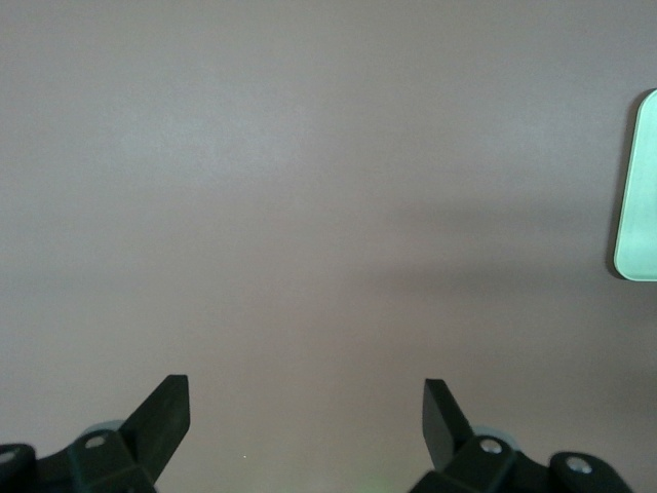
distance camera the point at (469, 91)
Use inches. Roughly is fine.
Roughly 21 in
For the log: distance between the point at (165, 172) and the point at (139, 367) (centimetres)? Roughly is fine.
Roughly 31 cm
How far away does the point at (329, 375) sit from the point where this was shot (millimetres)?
Roughly 624 mm
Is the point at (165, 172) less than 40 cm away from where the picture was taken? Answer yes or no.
No
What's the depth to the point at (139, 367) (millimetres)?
Roughly 634 mm
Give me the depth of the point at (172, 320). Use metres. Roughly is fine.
Roughly 0.62 m
